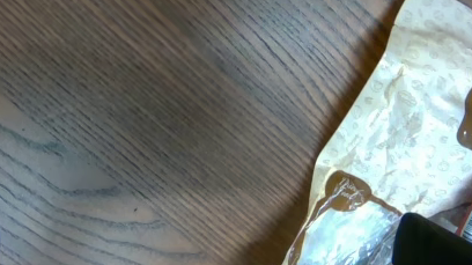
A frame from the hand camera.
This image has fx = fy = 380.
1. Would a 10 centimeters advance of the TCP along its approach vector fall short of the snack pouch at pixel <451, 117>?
No.
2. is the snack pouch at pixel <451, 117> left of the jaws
No.
